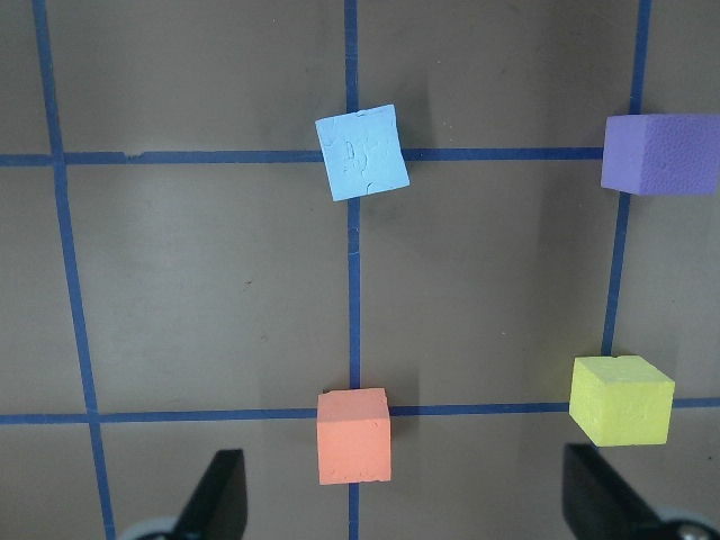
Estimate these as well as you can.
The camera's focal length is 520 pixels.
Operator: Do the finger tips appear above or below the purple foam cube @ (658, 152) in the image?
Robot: The finger tips appear below the purple foam cube @ (658, 152) in the image.
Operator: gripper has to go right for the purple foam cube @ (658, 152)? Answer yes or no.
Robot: Yes.
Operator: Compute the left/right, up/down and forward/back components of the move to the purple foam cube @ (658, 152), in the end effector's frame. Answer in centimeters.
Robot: Move the gripper 21 centimeters right, 12 centimeters up and 24 centimeters forward.
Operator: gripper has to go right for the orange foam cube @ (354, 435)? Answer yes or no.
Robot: No.
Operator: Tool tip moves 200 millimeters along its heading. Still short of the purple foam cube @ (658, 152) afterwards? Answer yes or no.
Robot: Yes.
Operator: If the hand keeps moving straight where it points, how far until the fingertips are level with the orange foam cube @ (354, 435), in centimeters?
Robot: Estimated 27 centimeters.
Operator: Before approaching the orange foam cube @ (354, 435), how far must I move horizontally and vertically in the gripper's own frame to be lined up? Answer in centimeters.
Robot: Aligning the claw with the orange foam cube @ (354, 435) in the gripper frame takes 2 centimeters left and 11 centimeters down.
